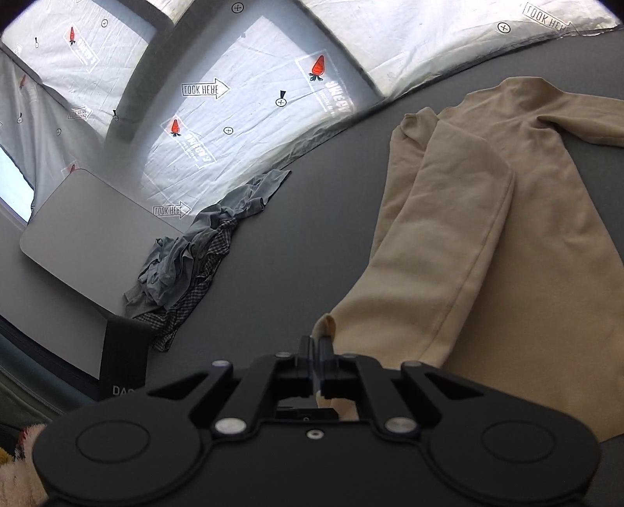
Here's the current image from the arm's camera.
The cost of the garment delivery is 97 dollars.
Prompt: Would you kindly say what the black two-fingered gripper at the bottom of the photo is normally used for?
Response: Grasping and holding objects

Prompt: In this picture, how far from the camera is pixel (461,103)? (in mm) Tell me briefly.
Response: I'd estimate 396 mm.

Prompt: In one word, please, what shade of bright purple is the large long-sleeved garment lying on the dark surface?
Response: Beige

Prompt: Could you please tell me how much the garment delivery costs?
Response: The garment delivery costs 97 dollars.

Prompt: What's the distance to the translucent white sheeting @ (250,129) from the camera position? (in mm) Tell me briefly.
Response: I'd estimate 736 mm.

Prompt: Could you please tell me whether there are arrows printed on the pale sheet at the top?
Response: Yes, there are.

